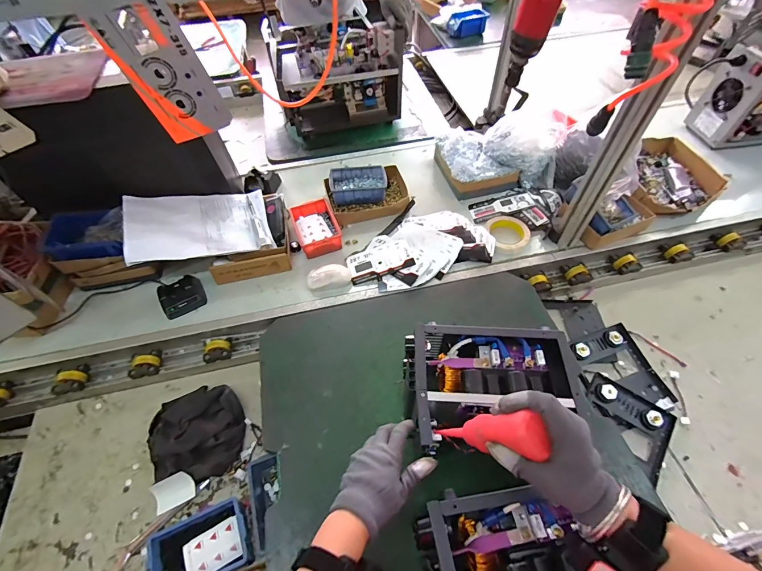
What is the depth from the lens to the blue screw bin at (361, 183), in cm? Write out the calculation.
Opposite edges: (328, 186), (387, 181)
Physical size across the view ≈ 15.6 cm
Size in pixels = √((387 − 328)² + (186 − 181)²) = 59 px
Focal length ≈ 350 px
Distance from the camera = focal length × physical size / size in pixels = 350 × 15.6 / 59 = 92.5 cm
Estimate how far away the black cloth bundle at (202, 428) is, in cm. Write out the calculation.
Opposite edges: (148, 433), (245, 433)
Physical size across the view ≈ 18.7 cm
Size in pixels = 245 − 148 = 97 px
Distance from the camera = focal length × physical size / size in pixels = 350 × 18.7 / 97 = 67.5 cm
